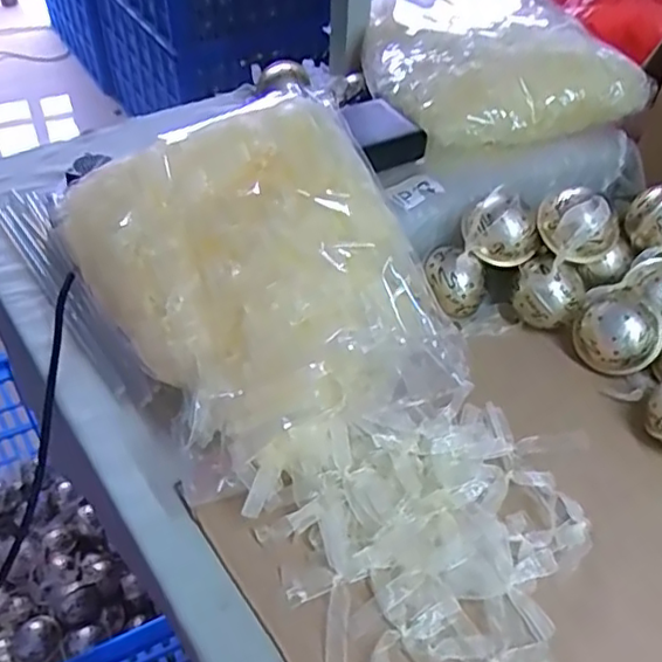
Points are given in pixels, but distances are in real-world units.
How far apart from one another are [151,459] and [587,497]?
280 millimetres

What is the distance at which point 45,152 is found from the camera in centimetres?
69.3

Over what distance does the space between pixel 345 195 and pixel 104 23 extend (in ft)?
7.63

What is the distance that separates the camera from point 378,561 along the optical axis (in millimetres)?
394

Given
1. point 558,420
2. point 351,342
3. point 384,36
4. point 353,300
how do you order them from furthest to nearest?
point 384,36 > point 558,420 > point 353,300 > point 351,342

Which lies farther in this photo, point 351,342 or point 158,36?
point 158,36

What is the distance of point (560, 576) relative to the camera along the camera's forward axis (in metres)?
0.40

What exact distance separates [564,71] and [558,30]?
3.14 inches

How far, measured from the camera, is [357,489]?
1.354 feet

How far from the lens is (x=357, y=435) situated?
438mm

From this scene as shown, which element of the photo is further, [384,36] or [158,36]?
[158,36]

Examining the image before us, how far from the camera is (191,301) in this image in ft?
1.35

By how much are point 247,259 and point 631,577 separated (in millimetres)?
293

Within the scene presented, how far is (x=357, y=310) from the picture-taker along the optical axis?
16.27 inches

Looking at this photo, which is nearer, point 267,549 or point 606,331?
point 267,549

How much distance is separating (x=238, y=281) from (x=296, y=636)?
202 mm

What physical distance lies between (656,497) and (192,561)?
294 millimetres

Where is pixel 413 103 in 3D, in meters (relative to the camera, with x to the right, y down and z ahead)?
(0.070, -0.194, 0.593)

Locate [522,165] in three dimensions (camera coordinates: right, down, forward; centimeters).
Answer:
(16.8, -14.5, 60.9)

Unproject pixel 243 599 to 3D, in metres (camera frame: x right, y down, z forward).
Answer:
(-0.050, 0.153, 0.395)

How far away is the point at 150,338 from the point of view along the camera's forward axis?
16.40 inches

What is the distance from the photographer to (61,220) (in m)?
0.47

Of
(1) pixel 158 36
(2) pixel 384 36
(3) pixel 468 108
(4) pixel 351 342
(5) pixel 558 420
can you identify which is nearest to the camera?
(4) pixel 351 342
